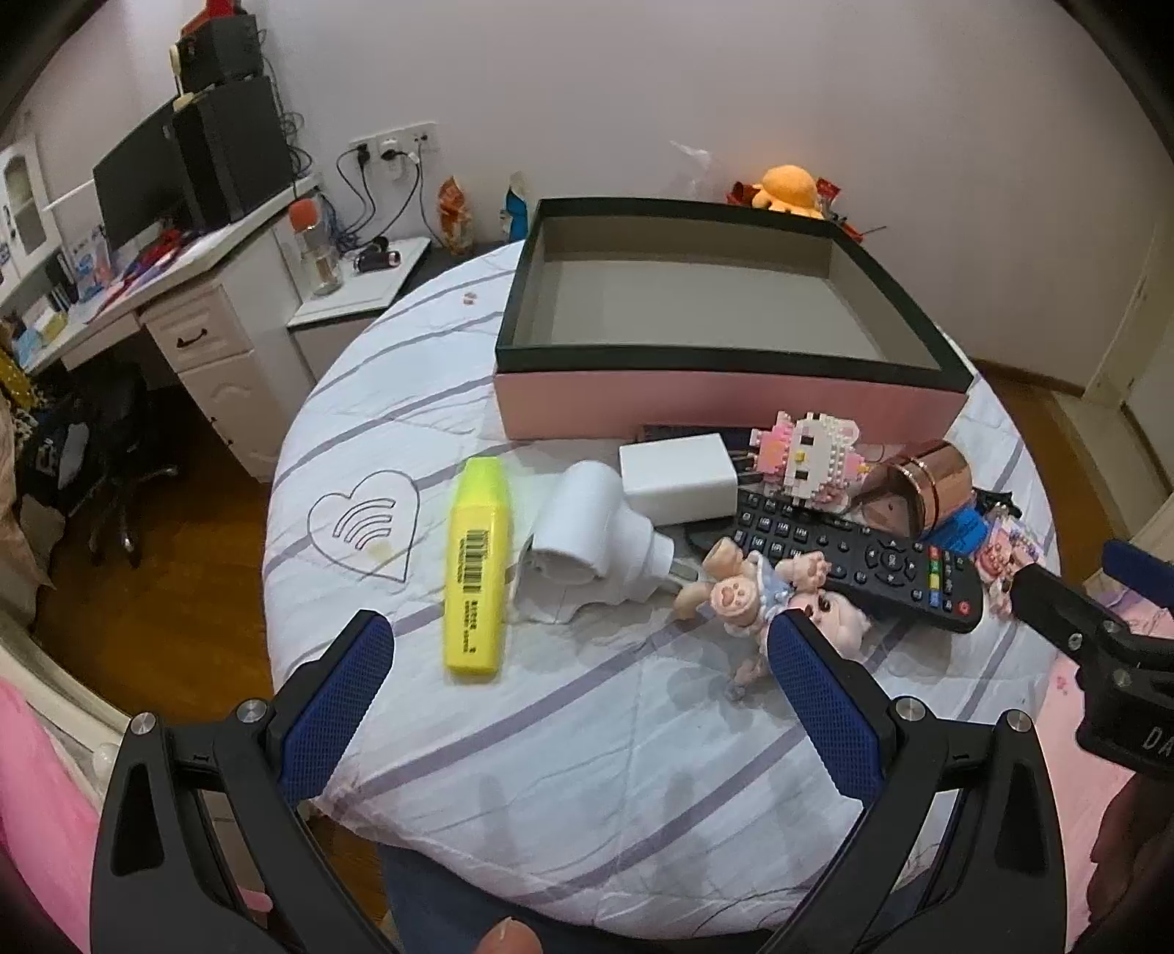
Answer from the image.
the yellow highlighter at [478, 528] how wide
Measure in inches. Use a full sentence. Edge to edge, the yellow highlighter at [478, 528] spans 1.0 in.
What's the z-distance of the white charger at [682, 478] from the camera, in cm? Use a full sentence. The white charger at [682, 478] has a depth from the camera of 18.7 cm.
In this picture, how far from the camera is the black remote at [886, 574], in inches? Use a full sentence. Along the camera's viewing axis, the black remote at [886, 574] is 6.1 in out.
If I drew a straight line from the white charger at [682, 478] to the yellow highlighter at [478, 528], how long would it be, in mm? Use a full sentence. In the real scene, the white charger at [682, 478] and the yellow highlighter at [478, 528] are separated by 90 mm, point to point.
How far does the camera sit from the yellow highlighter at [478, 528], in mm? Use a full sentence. The camera sees the yellow highlighter at [478, 528] at a depth of 193 mm.
